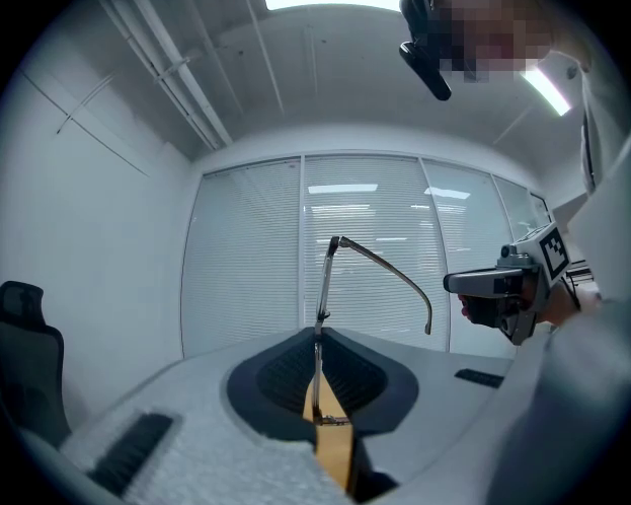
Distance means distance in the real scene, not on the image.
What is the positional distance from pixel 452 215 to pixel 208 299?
211.7 cm

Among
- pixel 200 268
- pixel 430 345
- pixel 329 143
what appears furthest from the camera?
pixel 329 143

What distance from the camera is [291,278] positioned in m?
1.03

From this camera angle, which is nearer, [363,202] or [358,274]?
[358,274]

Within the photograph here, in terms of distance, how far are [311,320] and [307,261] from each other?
0.40 m

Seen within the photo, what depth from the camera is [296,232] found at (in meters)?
1.09

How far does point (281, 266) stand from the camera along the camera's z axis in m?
1.05

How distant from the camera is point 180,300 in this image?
1.05 metres

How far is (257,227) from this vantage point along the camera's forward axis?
1.12 m

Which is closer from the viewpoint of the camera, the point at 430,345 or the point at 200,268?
the point at 430,345

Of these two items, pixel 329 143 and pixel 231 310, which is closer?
pixel 231 310

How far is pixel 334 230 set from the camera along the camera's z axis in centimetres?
106.8

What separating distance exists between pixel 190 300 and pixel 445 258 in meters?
2.07

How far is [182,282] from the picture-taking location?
1.09 m

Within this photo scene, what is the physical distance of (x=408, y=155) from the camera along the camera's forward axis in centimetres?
113.1

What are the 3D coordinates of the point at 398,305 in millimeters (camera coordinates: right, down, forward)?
(562, 361, 929)

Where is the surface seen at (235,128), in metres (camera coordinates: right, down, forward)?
(-0.957, -1.488, 1.407)

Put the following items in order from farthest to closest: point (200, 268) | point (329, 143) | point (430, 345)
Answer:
point (329, 143) > point (200, 268) > point (430, 345)

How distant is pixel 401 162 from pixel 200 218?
189.3 cm

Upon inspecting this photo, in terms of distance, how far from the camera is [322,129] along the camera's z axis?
1274mm

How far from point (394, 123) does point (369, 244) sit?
1445 mm

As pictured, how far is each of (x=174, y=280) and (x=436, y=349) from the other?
7.239 ft

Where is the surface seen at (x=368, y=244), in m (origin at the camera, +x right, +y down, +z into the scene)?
(0.366, -0.053, 1.028)
